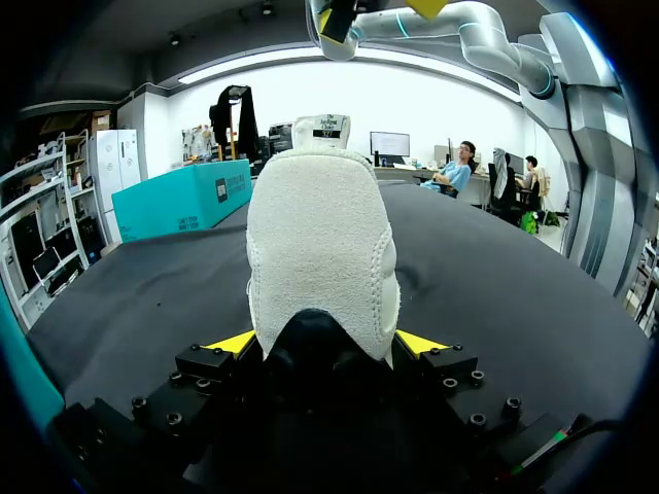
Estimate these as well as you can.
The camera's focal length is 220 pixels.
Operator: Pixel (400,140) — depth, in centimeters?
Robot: roughly 278.9 cm
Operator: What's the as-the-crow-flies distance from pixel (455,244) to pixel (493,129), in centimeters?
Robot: roughly 436.3 cm
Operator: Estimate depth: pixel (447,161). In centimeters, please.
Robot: roughly 275.4 cm
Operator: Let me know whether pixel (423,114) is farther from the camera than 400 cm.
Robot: no
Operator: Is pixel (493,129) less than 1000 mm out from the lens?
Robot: no
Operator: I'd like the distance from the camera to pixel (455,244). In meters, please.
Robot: roughly 0.278 m
